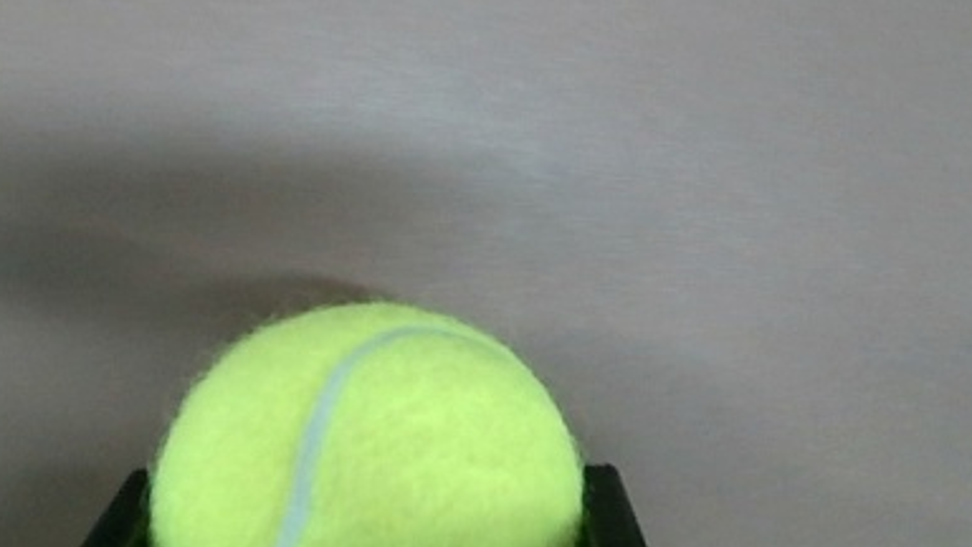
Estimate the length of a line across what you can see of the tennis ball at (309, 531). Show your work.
True span ≈ 6.0 cm
Edge pixels: (150, 531), (578, 531)
Apparent span = 578 − 150 = 428 px
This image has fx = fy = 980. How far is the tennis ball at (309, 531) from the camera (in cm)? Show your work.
Distance = focal length × true span ÷ apparent span = 980 × 6.0 ÷ 428 = 13.7 cm
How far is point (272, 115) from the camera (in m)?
0.195
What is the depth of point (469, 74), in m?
0.199
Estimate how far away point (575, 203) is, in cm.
20.0
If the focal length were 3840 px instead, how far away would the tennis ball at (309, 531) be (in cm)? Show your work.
Distance = focal length × true span ÷ apparent span = 3840 × 6.0 ÷ 428 = 53.8 cm
